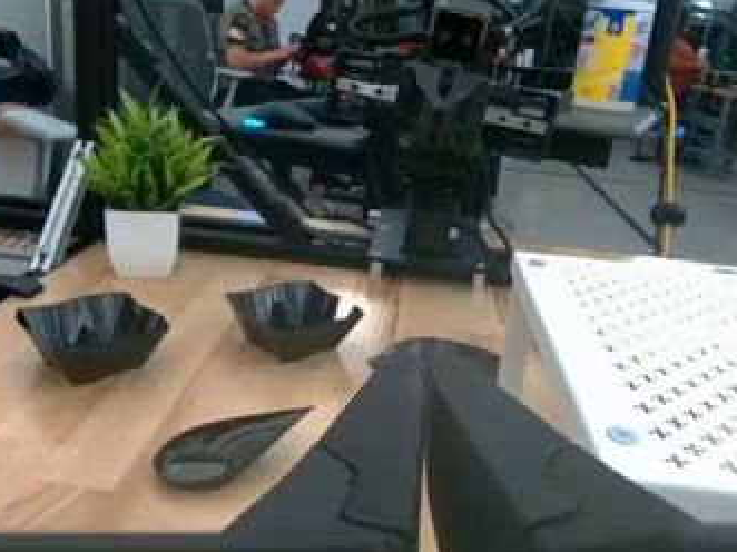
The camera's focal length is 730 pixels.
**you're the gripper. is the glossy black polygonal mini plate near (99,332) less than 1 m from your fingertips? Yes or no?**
Yes

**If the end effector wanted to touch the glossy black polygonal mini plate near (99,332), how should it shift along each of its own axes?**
Left by 0.191 m, down by 0.170 m, forward by 0.358 m

